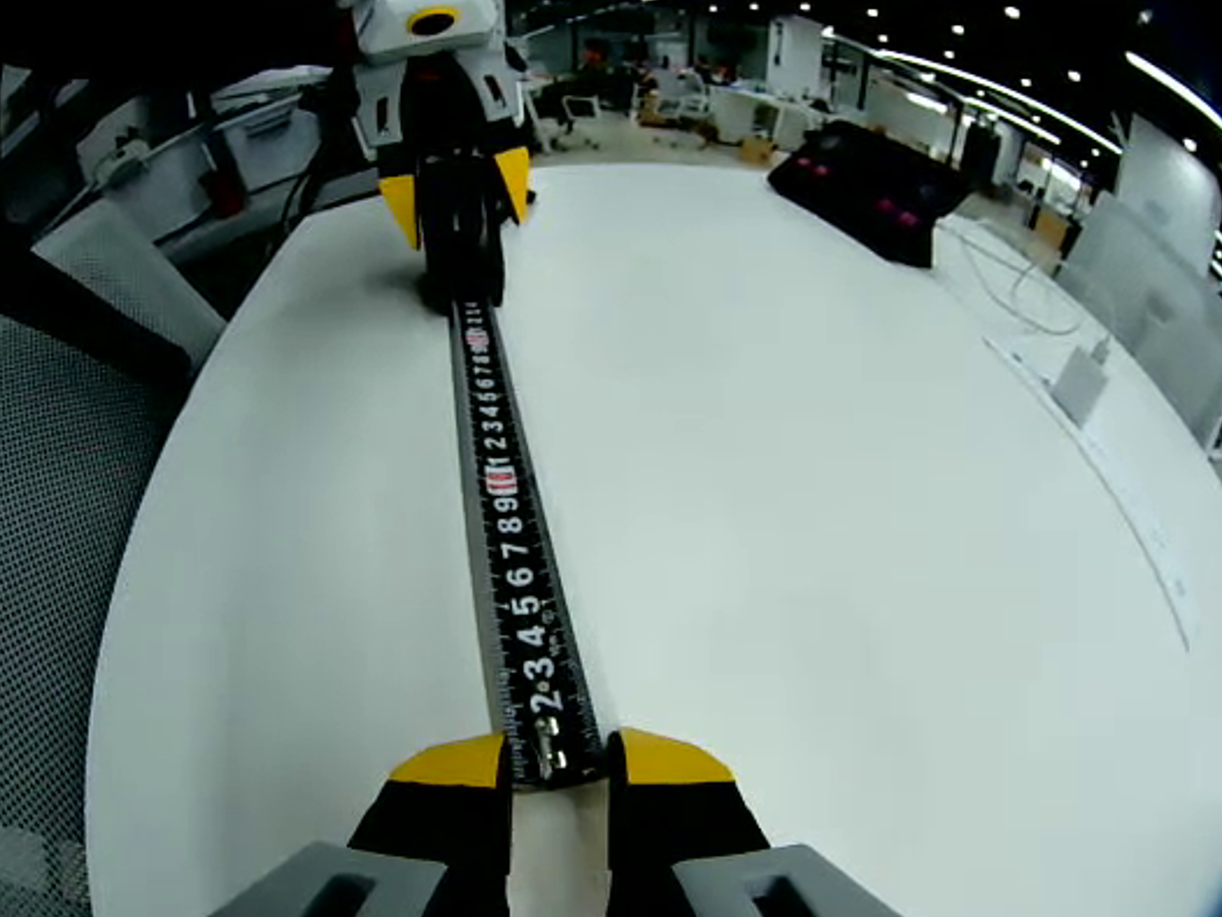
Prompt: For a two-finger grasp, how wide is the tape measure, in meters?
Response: 0.026

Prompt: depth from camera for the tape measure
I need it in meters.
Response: 0.134

